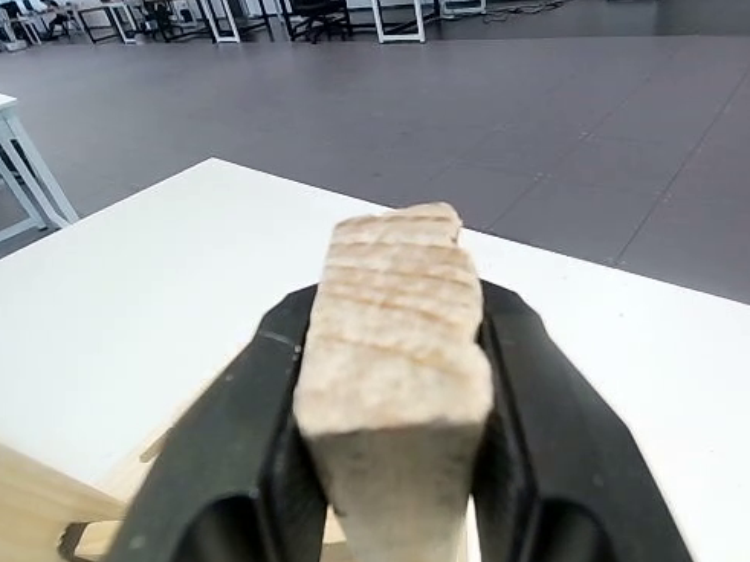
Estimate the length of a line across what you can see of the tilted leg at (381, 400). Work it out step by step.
Physical span ≈ 2.6 cm
Edge pixels: (294, 400), (492, 400)
Span in pixels = 492 − 294 = 198 px
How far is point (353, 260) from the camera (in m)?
0.081
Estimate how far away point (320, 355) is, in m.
0.067
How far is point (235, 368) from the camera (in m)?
0.066
